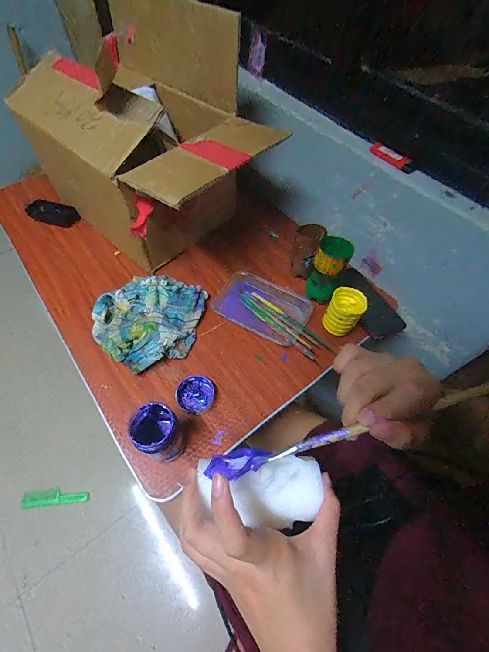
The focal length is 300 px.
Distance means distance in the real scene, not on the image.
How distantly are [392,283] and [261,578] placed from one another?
527mm

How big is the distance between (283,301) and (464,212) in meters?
0.297

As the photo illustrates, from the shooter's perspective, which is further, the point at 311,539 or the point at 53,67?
the point at 53,67

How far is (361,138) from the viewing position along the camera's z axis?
489 millimetres

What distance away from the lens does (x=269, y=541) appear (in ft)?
0.651

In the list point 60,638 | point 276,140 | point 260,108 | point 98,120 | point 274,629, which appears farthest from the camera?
point 60,638

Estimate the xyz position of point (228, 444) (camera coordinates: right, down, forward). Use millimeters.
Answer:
(-24, 173, 436)

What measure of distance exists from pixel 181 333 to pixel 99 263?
257 mm

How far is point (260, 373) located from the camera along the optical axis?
0.494m

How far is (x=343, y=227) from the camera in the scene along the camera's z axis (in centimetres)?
59.0

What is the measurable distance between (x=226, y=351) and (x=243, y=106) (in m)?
0.519

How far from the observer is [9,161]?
139.4 centimetres

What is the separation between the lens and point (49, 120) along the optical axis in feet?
1.618

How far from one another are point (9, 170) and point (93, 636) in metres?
1.826

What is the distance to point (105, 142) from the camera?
1.455ft

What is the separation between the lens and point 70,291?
570 millimetres

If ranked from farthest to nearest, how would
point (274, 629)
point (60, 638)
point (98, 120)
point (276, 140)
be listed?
1. point (60, 638)
2. point (276, 140)
3. point (98, 120)
4. point (274, 629)

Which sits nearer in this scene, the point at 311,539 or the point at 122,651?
the point at 311,539

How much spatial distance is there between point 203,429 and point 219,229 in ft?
1.381

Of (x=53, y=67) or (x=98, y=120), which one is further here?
(x=53, y=67)

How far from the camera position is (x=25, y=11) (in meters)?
1.101

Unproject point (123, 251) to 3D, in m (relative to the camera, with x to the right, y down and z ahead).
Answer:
(-0.248, -0.153, 0.616)

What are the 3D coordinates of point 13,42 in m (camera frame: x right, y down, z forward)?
(-0.899, -1.102, 1.161)
